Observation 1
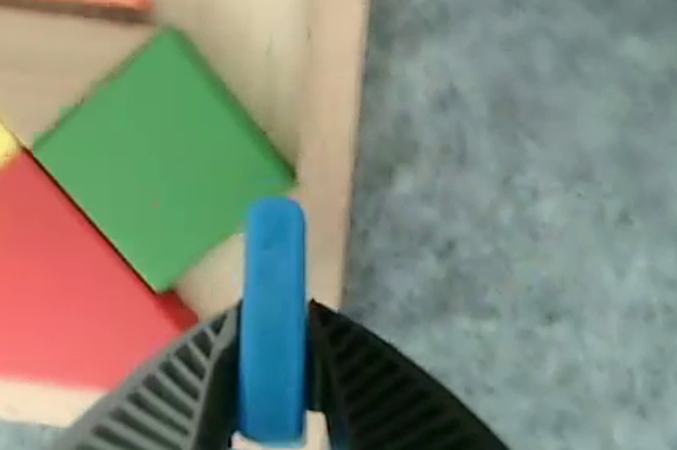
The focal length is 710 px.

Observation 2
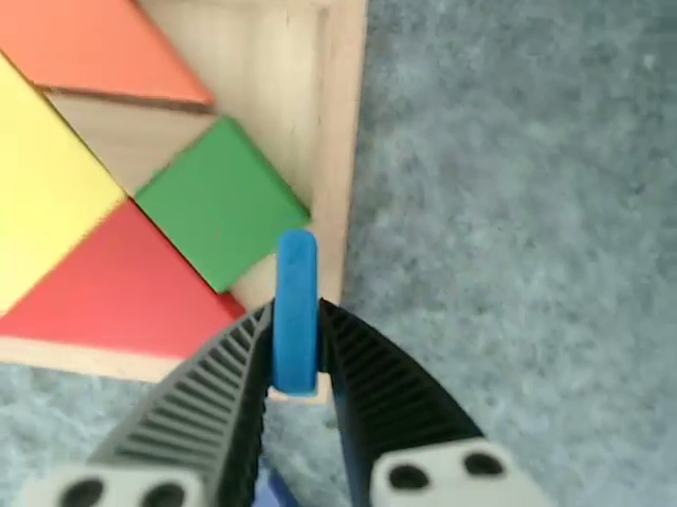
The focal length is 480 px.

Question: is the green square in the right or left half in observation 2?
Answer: left

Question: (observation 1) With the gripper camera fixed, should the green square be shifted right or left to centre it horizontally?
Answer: right

